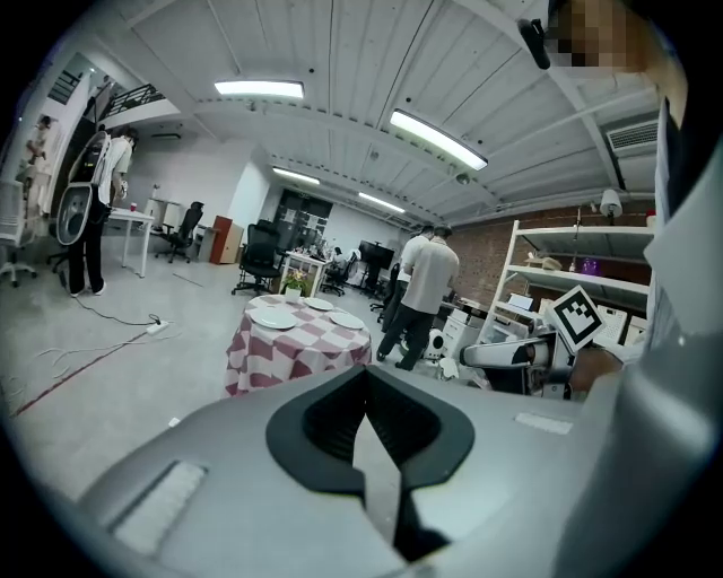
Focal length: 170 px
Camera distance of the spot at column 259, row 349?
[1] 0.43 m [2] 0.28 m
1
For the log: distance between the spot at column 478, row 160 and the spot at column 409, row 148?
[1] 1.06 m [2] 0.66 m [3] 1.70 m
1
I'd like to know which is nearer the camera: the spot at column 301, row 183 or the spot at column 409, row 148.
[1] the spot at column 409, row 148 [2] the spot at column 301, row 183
1
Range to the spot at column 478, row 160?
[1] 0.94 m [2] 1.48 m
2
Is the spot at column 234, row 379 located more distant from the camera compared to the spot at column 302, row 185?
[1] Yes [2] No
2
